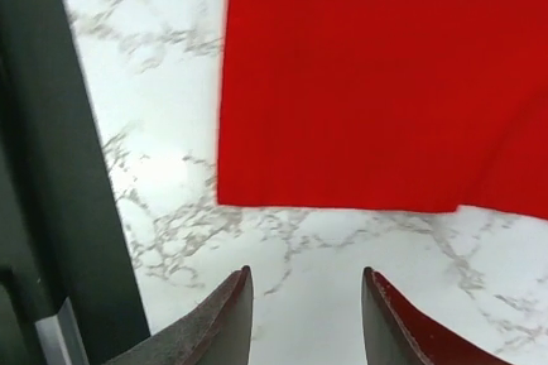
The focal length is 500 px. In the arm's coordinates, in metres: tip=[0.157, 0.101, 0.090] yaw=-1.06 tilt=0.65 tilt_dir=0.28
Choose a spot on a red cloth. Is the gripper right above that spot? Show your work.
Red cloth: at (518, 65)
Going straight down, the gripper lands at: (275, 227)
Error right in the image ~ 0.110 m
Error up in the image ~ 0.072 m
Image right, in the arm's axes = (cos(yaw), sin(yaw)) = (cos(-1.06), sin(-1.06)) = (0.489, -0.872)
Image up, in the arm's axes = (-sin(yaw), cos(yaw)) = (0.872, 0.489)
Move = error right * image right + error up * image up = 0.110 * (0.489, -0.872) + 0.072 * (0.872, 0.489) = (0.117, -0.061) m
Goal = tip + move = (0.157, 0.101) + (0.117, -0.061) = (0.274, 0.040) m
Length of the move = sqrt(0.117**2 + (-0.061)**2) = 0.132 m
Lined up (within 0.02 m)? 0.132 >= 0.02, so no
